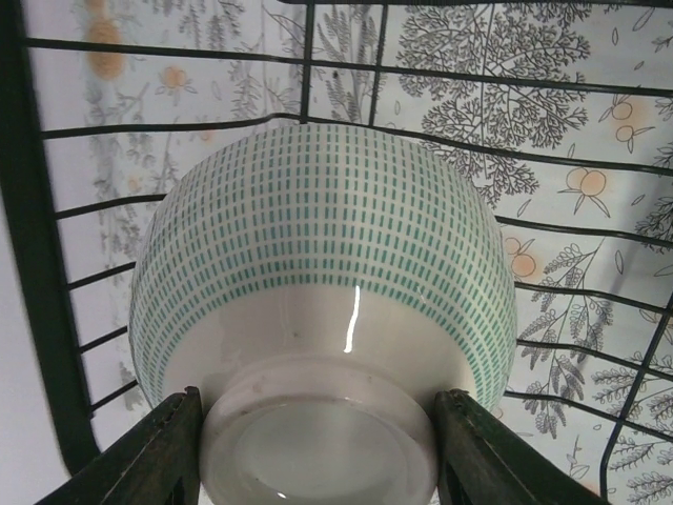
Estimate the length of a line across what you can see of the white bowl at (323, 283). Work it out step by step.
Actual size ≈ 9.2 cm
Edge pixels: (130, 315), (514, 315)
Size in the image = 514 − 130 = 384 px
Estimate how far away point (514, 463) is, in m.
0.06
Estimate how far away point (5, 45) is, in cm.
12.6
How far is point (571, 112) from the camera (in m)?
0.19
